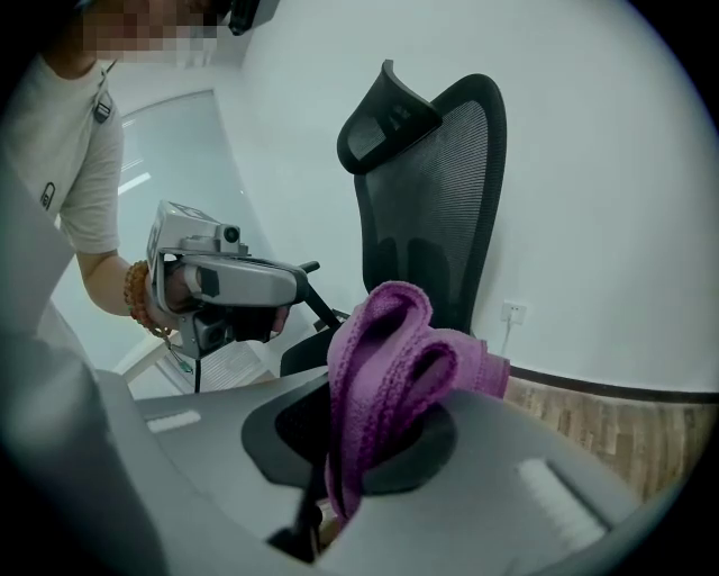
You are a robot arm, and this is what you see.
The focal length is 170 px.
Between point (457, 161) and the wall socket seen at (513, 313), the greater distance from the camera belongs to the wall socket seen at (513, 313).
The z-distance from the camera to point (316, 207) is 107.4 cm.
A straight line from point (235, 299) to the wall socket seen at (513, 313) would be 78.4 cm long.
